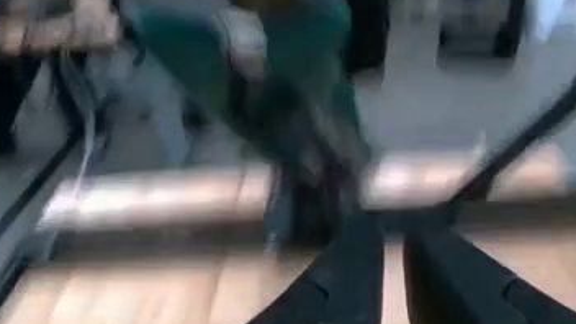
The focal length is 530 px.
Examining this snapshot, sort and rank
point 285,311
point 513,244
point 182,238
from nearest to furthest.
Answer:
1. point 285,311
2. point 513,244
3. point 182,238

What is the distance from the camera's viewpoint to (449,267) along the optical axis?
0.250ft

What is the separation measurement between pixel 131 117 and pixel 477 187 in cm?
261.8

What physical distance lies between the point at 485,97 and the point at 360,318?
2995mm

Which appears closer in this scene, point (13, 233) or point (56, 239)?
point (56, 239)

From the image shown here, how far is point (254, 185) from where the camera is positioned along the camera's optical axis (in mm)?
764

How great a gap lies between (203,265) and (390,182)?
27.0 cm

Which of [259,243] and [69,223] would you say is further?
[69,223]

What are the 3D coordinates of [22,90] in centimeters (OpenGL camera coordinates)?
(-129.5, 35.3, -273.9)

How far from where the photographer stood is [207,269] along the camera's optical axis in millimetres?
645

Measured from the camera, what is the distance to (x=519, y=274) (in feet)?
1.86

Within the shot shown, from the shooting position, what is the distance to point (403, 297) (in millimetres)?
568

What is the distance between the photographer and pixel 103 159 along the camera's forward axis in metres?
2.66

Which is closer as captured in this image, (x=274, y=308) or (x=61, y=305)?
(x=274, y=308)

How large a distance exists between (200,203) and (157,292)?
149mm

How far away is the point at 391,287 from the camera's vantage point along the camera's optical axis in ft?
1.91

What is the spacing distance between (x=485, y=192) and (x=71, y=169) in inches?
92.35

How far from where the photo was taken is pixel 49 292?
2.134 ft

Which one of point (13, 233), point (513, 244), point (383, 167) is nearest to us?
point (513, 244)

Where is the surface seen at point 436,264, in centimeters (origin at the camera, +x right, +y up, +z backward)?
(2.2, -1.5, -7.8)

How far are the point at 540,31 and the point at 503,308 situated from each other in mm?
3899

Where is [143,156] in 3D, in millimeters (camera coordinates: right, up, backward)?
(-687, 30, -2643)

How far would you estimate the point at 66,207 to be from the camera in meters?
0.77
